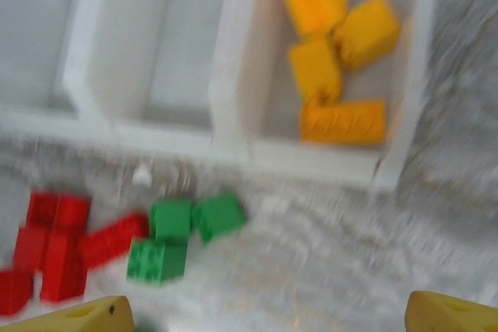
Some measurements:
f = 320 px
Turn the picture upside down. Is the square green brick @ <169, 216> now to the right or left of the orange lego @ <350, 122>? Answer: Right
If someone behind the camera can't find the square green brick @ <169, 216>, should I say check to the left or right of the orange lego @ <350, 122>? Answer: Left
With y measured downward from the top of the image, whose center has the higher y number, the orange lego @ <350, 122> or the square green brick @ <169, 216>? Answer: The square green brick
